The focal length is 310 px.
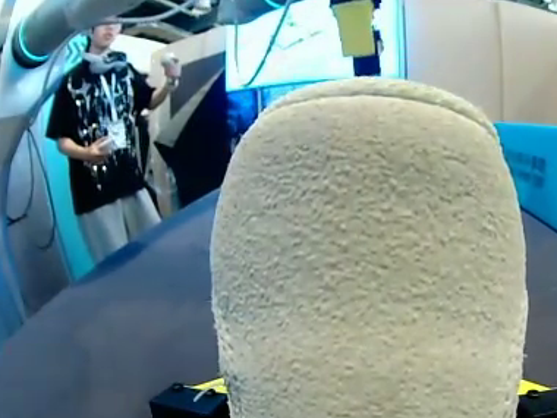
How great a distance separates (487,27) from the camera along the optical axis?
4.688ft

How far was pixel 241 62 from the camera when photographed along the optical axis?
177.3 centimetres

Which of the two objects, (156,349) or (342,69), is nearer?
(156,349)

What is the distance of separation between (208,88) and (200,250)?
5.813ft

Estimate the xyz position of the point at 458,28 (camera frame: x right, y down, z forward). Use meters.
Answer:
(1.017, -1.234, 1.507)

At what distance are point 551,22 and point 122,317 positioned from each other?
8.452 ft

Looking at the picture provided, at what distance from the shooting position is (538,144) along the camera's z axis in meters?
0.319

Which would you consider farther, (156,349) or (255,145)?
(156,349)

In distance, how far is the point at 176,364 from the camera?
179 millimetres

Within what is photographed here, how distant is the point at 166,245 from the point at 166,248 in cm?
1.5

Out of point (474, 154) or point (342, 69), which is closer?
point (474, 154)

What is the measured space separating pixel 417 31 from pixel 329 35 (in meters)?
0.566

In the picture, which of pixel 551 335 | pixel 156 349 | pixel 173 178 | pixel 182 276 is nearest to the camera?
pixel 551 335

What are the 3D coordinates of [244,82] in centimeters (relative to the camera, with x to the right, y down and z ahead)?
(-25.2, -77.0, 180.0)

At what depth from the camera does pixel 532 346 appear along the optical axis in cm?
12.4

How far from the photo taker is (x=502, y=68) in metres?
1.465

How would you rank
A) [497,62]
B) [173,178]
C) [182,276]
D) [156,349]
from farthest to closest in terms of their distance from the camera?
[173,178] → [497,62] → [182,276] → [156,349]

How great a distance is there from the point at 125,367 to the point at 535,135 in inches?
21.53

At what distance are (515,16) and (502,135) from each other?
1.832 metres

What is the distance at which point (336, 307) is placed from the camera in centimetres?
5.0

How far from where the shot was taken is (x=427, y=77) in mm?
1661

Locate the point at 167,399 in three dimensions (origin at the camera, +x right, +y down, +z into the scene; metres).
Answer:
(-0.036, 0.051, 0.074)

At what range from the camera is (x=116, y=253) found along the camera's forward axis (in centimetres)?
43.1
